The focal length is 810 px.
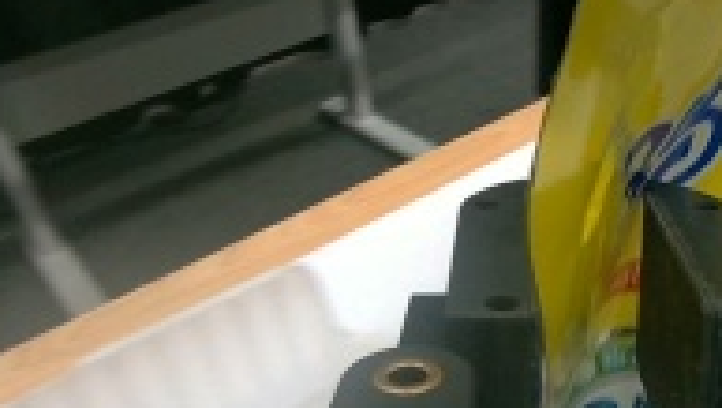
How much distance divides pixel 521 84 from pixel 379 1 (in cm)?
55.1

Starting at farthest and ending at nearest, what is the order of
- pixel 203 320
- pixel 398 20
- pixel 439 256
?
pixel 398 20, pixel 439 256, pixel 203 320

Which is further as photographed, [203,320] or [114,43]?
[114,43]

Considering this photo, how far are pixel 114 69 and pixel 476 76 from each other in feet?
3.00

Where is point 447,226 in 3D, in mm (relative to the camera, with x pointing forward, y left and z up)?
(485, -52, -13)

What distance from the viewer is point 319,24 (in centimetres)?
196.7

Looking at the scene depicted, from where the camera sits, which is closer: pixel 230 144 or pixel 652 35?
pixel 652 35

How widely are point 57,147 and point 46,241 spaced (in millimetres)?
392

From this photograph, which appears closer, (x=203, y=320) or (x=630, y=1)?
(x=630, y=1)

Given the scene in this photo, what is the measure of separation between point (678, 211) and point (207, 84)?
7.220 feet

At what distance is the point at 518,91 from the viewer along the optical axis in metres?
2.10

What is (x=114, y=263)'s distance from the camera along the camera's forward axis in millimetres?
1677

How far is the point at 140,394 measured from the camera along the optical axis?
29.3 cm

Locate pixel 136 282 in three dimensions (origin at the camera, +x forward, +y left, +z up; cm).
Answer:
(161.7, 40.3, -15.0)

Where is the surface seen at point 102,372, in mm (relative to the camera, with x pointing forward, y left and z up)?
(284, 82, -56)

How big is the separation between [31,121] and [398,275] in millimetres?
1374

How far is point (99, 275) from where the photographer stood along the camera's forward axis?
1.65 m

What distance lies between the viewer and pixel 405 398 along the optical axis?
0.07 metres

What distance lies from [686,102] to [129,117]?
221.1cm

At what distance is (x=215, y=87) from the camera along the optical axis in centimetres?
224.1

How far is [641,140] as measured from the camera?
0.327 ft

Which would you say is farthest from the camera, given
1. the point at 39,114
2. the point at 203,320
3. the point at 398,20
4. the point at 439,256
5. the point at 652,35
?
the point at 398,20

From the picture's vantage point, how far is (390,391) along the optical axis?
7.3cm
